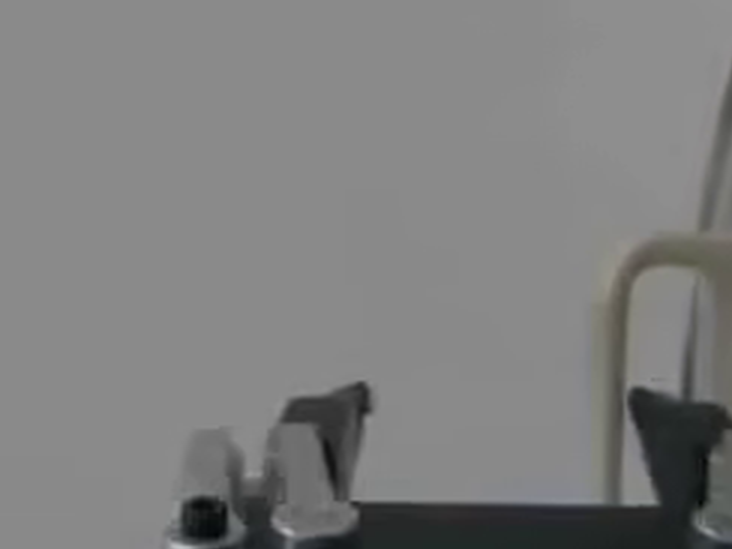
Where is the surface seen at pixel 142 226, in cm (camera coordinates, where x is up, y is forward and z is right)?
(2.9, 58.3, -12.7)

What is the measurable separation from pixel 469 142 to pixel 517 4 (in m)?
0.087

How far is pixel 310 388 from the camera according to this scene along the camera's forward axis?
1.906 ft

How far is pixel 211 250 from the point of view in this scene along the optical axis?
586 millimetres

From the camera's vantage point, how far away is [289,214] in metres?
0.587

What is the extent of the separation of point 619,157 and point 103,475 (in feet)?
1.136

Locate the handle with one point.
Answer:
(676,337)

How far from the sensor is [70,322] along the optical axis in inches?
23.03

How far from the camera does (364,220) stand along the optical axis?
1.916ft

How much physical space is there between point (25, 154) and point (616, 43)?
0.349 m

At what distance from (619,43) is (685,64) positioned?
1.62 inches

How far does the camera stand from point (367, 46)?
1.898ft

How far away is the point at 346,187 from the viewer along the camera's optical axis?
585mm

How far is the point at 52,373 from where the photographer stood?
23.09 inches

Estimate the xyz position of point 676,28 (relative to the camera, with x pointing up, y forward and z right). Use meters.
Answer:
(0.145, 0.558, 0.183)
